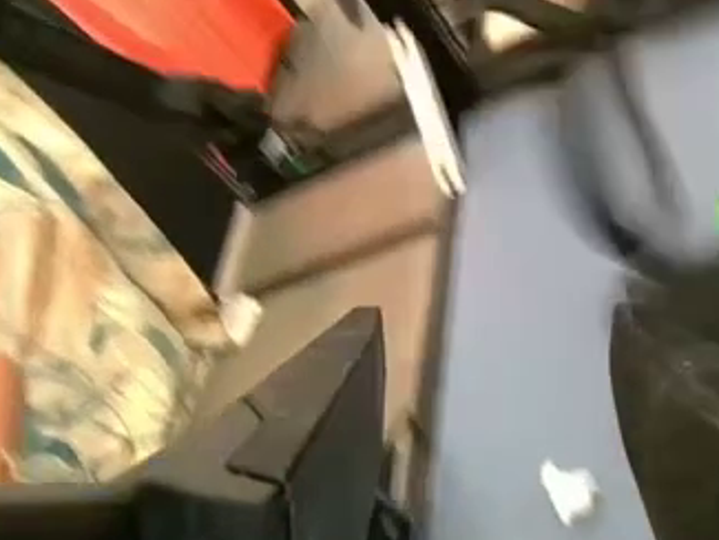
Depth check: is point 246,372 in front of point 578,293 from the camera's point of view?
Nope.

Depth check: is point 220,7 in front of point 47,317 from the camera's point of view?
Nope.

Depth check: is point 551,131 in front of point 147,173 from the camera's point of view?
Yep.

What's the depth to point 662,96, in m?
Around 0.52 meters.

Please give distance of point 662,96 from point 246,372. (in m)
Around 1.77 meters.

